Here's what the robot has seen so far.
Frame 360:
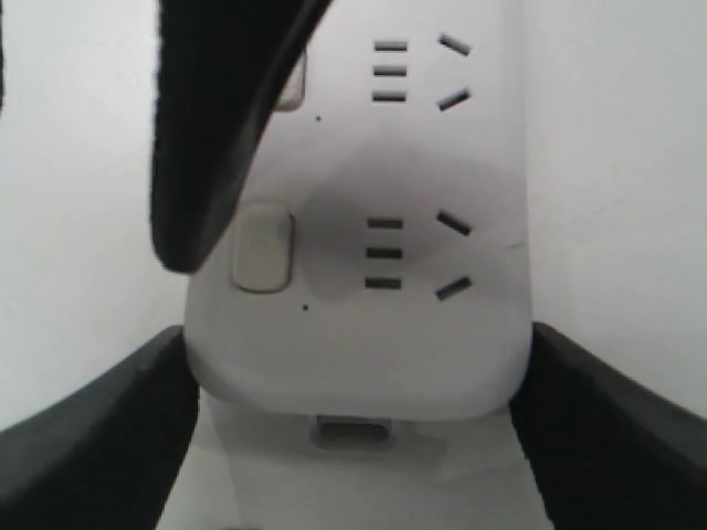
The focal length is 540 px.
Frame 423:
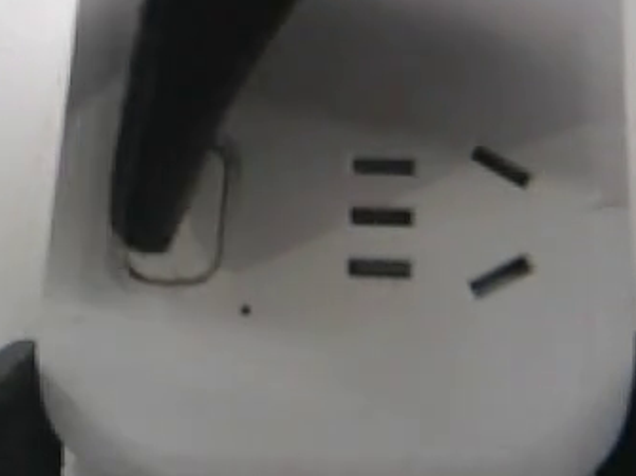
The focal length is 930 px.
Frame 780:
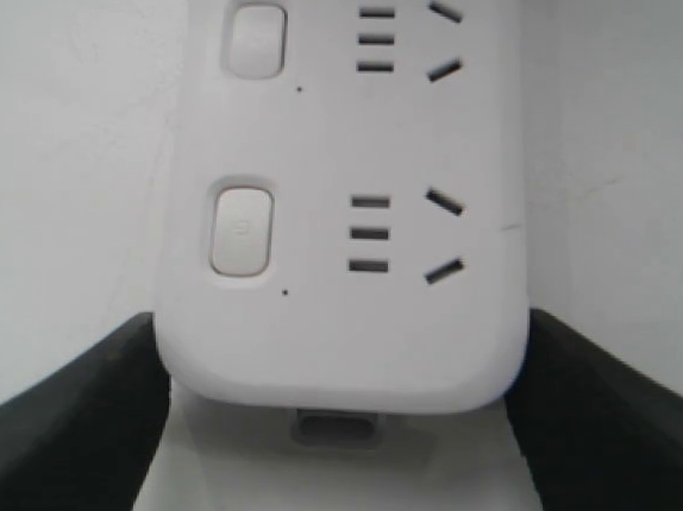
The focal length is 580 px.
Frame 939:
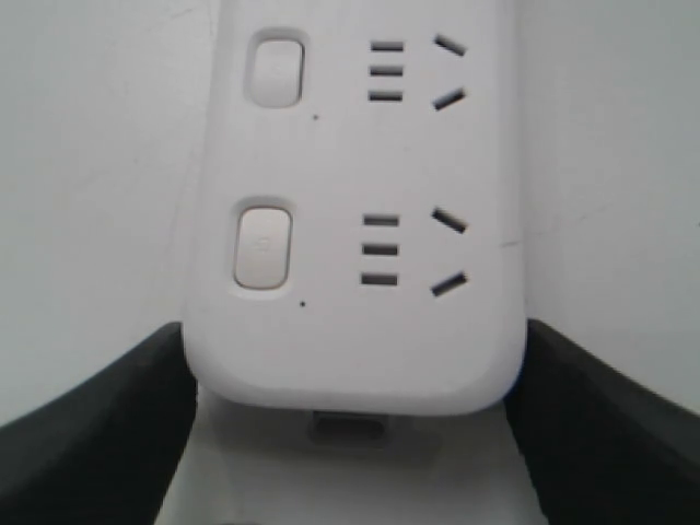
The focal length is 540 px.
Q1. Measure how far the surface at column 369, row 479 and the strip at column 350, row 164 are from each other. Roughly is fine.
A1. 0.08 m

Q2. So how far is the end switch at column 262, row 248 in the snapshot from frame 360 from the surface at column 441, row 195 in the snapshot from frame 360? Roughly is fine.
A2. 0.04 m

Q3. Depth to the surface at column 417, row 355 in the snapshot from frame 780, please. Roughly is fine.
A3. 0.09 m

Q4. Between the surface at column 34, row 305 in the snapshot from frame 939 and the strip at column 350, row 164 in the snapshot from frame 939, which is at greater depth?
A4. the surface at column 34, row 305 in the snapshot from frame 939

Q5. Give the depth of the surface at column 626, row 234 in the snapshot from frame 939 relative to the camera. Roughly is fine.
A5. 0.14 m

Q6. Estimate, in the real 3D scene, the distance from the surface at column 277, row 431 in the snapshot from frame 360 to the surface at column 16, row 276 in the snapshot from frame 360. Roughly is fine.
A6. 0.08 m

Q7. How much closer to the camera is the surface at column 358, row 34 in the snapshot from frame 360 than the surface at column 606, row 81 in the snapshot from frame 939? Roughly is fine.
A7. 0.04 m

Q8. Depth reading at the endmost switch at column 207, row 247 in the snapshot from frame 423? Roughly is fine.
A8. 0.10 m

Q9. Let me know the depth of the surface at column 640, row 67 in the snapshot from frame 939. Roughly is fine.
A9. 0.16 m

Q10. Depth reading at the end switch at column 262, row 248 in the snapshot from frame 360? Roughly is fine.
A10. 0.10 m

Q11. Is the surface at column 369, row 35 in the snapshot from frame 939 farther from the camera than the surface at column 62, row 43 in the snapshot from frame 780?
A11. no

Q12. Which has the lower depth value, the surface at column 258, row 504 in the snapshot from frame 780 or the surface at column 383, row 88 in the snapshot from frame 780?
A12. the surface at column 383, row 88 in the snapshot from frame 780

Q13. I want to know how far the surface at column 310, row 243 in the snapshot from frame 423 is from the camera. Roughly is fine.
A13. 0.10 m

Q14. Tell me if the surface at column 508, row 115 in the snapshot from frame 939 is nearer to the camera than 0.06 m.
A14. no

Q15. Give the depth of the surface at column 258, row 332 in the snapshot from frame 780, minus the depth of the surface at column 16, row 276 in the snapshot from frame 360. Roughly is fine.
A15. -0.05 m

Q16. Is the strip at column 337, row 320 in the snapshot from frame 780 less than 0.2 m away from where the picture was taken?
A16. yes

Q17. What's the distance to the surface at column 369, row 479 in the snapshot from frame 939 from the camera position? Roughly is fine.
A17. 0.13 m

